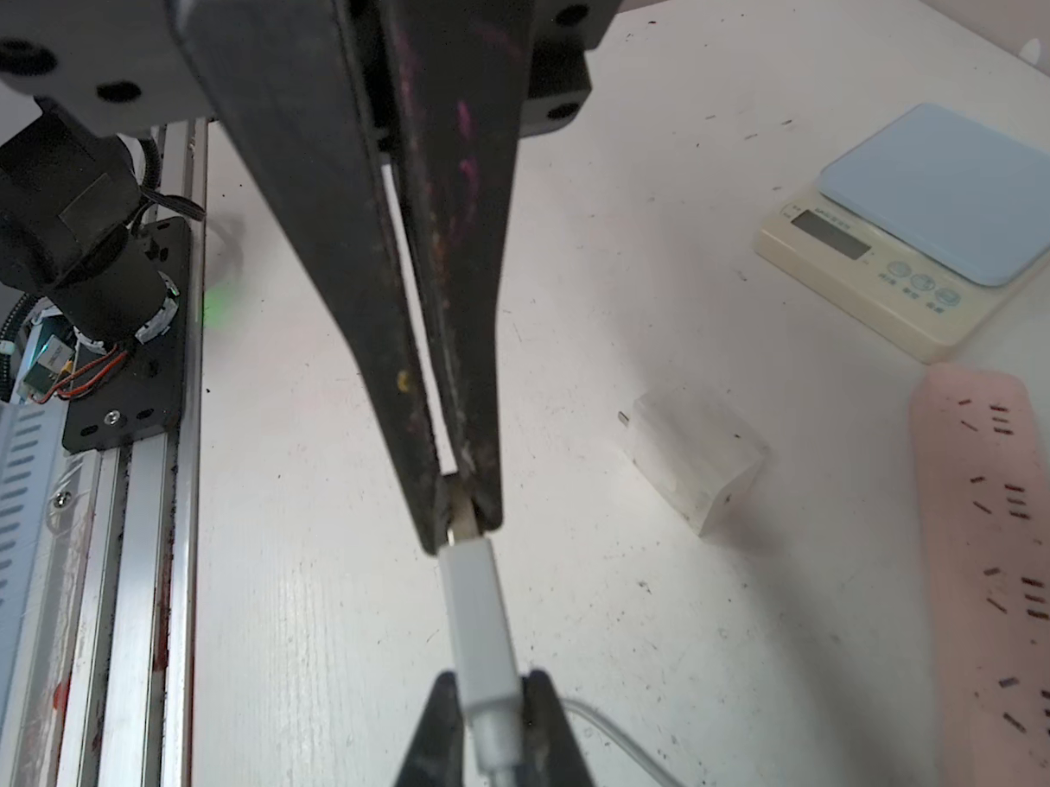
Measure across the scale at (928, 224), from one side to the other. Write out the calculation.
Real size: about 13.1 cm
Edge pixels: (862, 143), (1006, 298)
Size in pixels = sqrt((1006 - 862)^2 + (298 - 143)^2) = 212 px
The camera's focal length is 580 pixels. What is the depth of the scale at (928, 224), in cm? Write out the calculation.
Depth = focal length * real size / size in pixels = 580 * 13.1 / 212 = 35.8 cm
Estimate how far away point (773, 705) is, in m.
0.25
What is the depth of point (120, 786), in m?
0.26
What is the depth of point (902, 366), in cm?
34.3
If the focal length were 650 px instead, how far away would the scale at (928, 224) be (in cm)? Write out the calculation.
Depth = focal length * real size / size in pixels = 650 * 13.1 / 212 = 40.2 cm
